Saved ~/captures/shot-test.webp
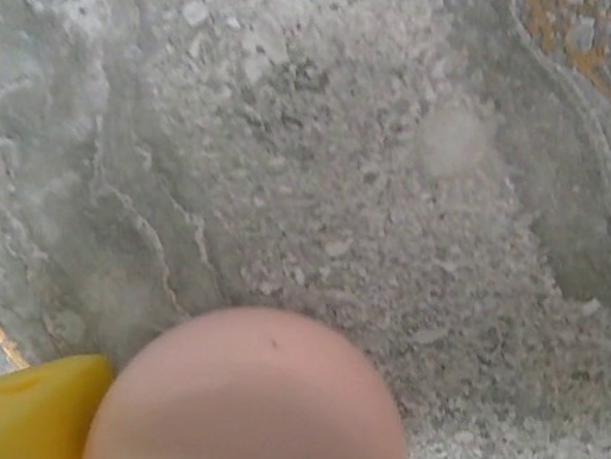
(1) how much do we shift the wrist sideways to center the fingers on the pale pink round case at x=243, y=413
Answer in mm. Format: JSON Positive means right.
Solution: {"right_mm": -19}
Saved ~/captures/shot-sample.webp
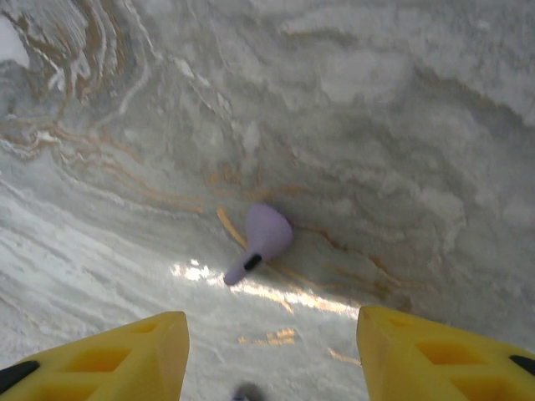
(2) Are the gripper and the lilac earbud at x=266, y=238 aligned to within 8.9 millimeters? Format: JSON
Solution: {"result": false}
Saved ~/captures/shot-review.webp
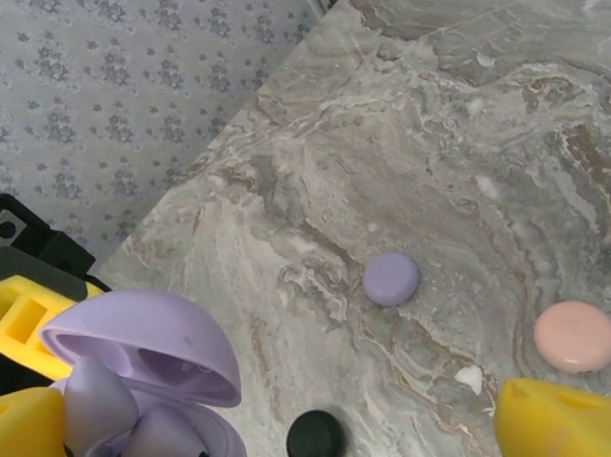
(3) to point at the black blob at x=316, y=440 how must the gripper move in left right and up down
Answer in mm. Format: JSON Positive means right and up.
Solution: {"right_mm": 31, "up_mm": -246}
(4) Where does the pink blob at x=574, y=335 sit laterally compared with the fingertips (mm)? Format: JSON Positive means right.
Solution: {"right_mm": 201}
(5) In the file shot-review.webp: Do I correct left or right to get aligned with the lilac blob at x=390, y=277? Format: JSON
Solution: {"result": "right"}
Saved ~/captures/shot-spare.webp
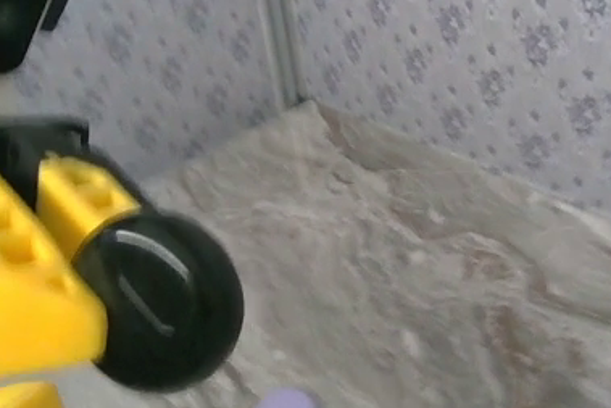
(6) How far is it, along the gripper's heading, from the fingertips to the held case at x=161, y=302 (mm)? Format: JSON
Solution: {"result_mm": 58}
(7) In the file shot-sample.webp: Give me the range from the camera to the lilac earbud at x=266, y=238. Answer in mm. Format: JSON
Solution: {"result_mm": 100}
